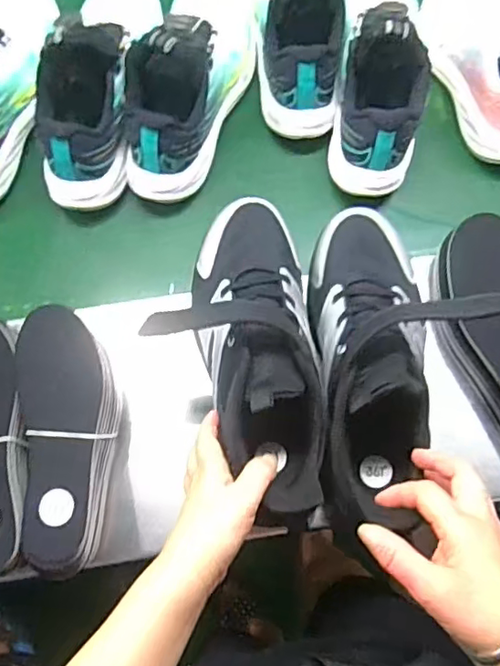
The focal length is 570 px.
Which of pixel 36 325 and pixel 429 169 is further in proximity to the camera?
pixel 429 169

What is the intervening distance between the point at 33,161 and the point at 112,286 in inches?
6.14

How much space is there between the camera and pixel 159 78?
0.561 metres

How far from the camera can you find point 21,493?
0.465 meters

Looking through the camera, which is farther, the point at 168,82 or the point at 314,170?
the point at 314,170

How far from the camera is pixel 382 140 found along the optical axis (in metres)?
0.537

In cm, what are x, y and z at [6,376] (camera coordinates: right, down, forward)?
(-21.2, 3.8, 49.1)

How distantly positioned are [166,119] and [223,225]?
4.31 inches

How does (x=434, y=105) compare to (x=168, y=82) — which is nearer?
(x=168, y=82)

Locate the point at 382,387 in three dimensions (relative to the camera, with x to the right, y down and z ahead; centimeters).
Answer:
(9.2, 3.8, 39.6)

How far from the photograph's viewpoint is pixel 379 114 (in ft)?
1.721

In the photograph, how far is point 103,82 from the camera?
0.547 m

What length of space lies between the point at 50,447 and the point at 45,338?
9.6 cm

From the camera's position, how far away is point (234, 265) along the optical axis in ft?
1.658

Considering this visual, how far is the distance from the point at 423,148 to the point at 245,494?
441 mm

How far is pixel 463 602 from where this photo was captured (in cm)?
32.1

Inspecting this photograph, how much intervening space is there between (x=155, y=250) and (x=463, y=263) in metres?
0.312

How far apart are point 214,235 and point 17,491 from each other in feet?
0.920

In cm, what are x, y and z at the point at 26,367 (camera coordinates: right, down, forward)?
(-19.5, 3.0, 49.3)

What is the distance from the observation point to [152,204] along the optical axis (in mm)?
629

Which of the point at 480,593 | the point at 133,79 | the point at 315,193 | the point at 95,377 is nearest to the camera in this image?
the point at 480,593

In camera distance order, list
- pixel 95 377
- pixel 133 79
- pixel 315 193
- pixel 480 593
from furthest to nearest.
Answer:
pixel 315 193
pixel 133 79
pixel 95 377
pixel 480 593

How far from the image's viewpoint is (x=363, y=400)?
39.5cm
